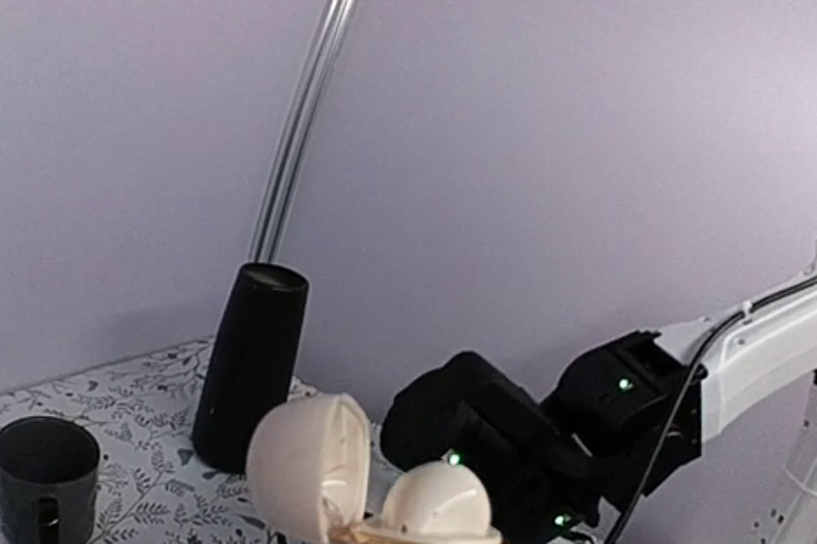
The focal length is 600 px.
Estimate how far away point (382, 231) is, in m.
0.829
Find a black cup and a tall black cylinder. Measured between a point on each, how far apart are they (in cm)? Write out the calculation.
Black cup: pixel (46, 459), depth ≈ 43.8 cm
Tall black cylinder: pixel (265, 315), depth ≈ 55.2 cm
Offset across the image ≈ 21.4 cm
Depth offset = 55.2 − 43.8 = 11.4 cm
Distance = √(offset across the image² + depth offset²) = √(21.4² + 11.4²) = 24.2 cm
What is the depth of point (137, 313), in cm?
72.7
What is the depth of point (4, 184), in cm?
47.5
